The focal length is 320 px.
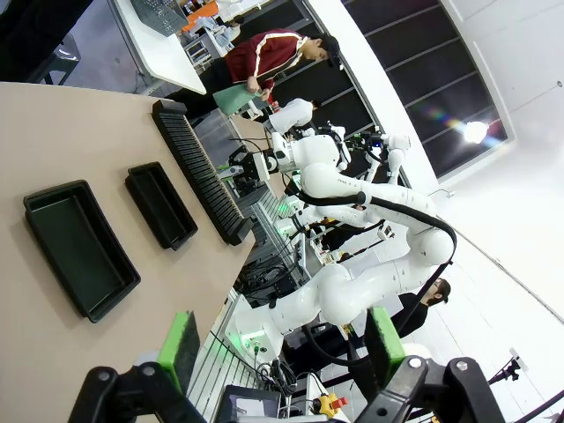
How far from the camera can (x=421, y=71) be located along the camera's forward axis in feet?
14.195

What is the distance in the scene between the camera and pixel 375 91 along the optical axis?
4443 mm

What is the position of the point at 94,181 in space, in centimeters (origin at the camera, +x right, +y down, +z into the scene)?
(-33.7, -6.1, 50.3)

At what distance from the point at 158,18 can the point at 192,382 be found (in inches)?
53.85

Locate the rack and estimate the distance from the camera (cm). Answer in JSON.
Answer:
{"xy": [198, 172], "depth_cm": 92.4}

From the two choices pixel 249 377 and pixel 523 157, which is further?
pixel 523 157

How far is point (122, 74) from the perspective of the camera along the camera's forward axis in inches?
102.79

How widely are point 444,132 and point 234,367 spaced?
193.61 inches

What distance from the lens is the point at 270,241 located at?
2048 mm

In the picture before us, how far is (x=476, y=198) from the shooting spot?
4.011m

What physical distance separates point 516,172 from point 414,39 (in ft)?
8.453

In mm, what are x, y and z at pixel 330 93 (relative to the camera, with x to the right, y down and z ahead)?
(737, -1875, 4606)

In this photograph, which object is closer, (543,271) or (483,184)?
(543,271)

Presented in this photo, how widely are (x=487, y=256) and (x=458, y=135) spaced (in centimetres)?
236.0

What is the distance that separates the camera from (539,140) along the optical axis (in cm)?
341.7

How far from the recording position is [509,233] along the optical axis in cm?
303.6

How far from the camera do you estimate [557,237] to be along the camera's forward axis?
2424 millimetres
